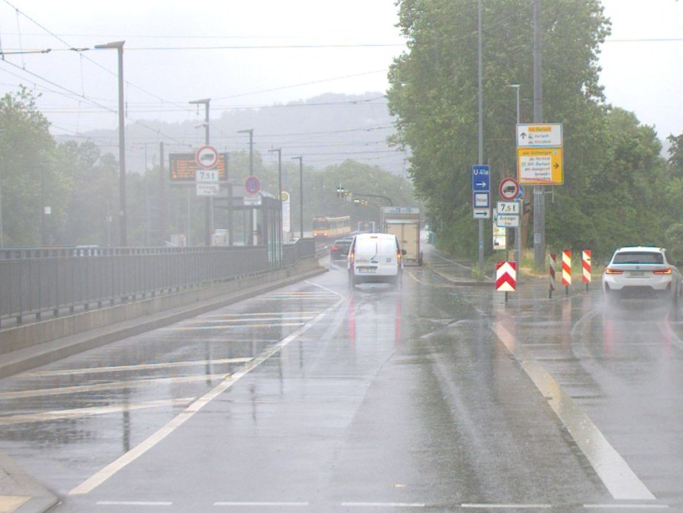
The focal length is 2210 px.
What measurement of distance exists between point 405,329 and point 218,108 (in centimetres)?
1662

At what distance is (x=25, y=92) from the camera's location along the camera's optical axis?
10.8 meters

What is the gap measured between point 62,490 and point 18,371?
1112 centimetres

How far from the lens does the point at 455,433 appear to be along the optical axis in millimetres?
56630

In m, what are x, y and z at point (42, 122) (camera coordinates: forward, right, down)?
(10.89, -1.47, -0.65)

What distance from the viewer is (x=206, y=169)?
2208 inches

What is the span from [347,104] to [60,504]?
146 ft

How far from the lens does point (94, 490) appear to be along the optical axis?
1311cm

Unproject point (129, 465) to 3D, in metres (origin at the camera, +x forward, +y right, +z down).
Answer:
(14.85, -1.42, 1.39)

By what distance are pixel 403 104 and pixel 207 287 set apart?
10892 mm

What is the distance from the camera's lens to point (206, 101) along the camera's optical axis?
55953mm

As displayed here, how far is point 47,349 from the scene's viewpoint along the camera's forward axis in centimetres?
2694

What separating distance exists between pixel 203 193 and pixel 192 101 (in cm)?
230

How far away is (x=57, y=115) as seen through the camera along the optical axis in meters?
10.9

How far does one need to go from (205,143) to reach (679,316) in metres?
12.8

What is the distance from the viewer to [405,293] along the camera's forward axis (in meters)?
70.4

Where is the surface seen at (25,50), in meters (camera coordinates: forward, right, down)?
(10.92, -1.55, -1.00)

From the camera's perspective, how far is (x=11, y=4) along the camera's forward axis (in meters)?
10.8
